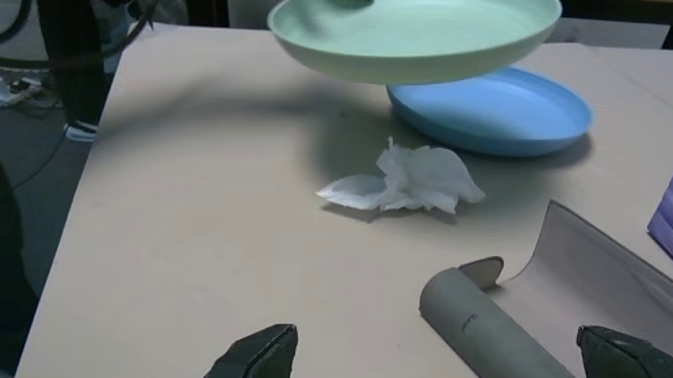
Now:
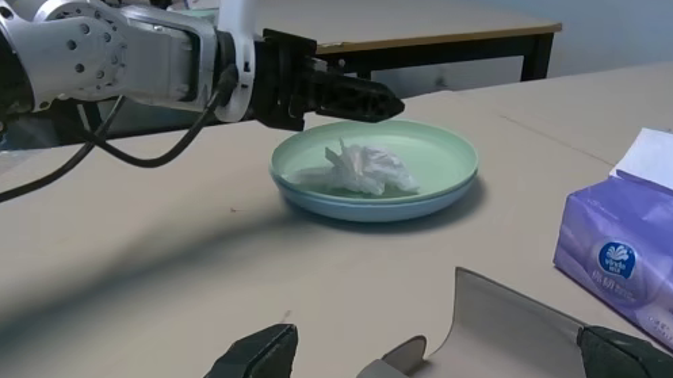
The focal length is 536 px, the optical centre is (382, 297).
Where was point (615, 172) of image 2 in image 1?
out of view
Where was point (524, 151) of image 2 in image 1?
[646, 118]
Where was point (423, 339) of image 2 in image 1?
[500, 261]
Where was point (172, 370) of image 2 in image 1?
[263, 239]
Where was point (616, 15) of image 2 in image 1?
out of view
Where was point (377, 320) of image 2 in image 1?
[459, 240]
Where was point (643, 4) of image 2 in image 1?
out of view
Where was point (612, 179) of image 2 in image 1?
out of view
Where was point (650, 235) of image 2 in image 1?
out of view
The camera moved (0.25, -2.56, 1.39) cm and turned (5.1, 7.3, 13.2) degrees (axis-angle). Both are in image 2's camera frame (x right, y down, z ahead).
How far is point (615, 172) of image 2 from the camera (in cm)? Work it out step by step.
Match in image 1: out of view, so can't triangulate
Estimated depth ≈ 36.9 cm
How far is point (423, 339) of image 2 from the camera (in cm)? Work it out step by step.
Match in image 1: (500, 261)
Lens distortion: small
With the camera's turn undone = (500, 261) rotated by (-5.1, -7.3, -13.2) degrees = (425, 291)
Disparity in y = 291 - 339 = -48 px
Pixels from centre = 291 - 297 = -6 px
Depth = (focal length × move down - pixels from centre × move ahead) / disparity = (536 × (-2.56) - (-6) × 1.39) / (-48) = (-1372.16 - (-8.34)) / (-48) = -1363.82 / (-48) = 28.4 cm
